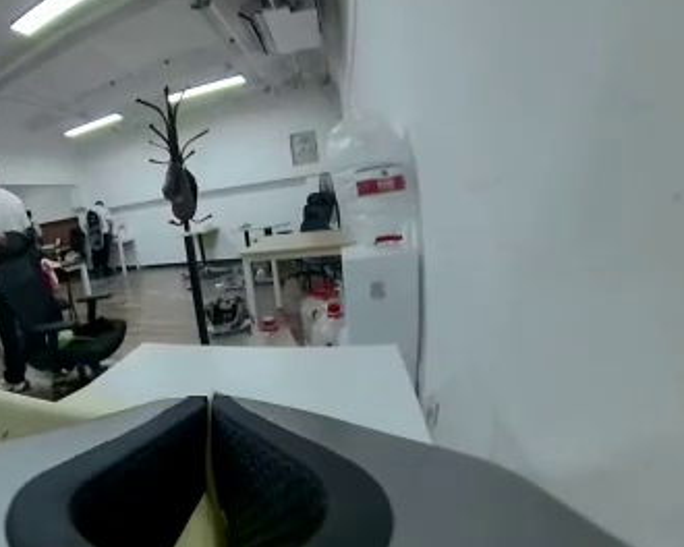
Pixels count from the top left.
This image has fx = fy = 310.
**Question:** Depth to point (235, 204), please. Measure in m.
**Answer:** It's about 5.303 metres away.

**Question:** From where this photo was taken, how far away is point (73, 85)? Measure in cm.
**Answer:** Looks like 293.9 centimetres.

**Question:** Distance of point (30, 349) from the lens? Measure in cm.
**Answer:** The depth is 110.2 centimetres.

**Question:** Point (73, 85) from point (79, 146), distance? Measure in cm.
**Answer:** They're about 177.9 centimetres apart.

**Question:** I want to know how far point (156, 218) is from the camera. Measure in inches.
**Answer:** Roughly 198.3 inches.

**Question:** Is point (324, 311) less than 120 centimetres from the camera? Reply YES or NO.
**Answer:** NO.

